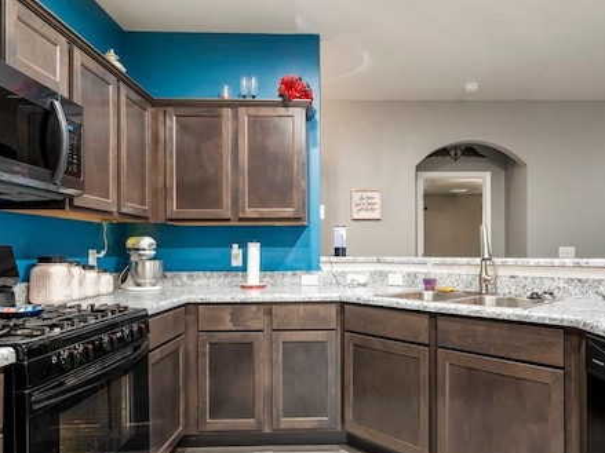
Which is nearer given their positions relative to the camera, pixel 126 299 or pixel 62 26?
pixel 62 26

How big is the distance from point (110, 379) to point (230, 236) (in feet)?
5.57

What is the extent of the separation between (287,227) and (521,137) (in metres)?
2.97

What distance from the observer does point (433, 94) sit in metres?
4.49

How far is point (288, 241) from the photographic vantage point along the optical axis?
3268mm

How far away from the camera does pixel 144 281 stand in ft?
9.68

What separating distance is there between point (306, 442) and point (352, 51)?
9.32 feet

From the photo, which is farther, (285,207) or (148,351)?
(285,207)

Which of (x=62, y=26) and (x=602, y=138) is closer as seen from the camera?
(x=62, y=26)

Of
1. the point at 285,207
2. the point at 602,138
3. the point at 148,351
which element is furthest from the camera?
the point at 602,138

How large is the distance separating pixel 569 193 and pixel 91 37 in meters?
4.52

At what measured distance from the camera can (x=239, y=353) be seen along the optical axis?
255 cm

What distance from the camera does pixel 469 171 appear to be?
17.4ft

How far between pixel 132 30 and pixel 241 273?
1.89m

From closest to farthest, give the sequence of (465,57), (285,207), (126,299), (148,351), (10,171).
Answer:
(10,171), (148,351), (126,299), (285,207), (465,57)

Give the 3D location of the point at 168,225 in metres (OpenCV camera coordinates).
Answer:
(-0.94, 0.00, 3.32)

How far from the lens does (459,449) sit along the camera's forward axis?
1916 mm

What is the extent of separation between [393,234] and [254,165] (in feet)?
7.06

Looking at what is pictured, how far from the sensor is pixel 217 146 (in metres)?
2.99

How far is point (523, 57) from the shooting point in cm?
354

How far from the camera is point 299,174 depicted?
2.96 m

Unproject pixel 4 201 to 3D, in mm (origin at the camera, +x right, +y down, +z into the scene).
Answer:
(-1295, -102, 2125)

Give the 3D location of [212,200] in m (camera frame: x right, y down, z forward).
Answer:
(-0.57, -0.16, 2.97)
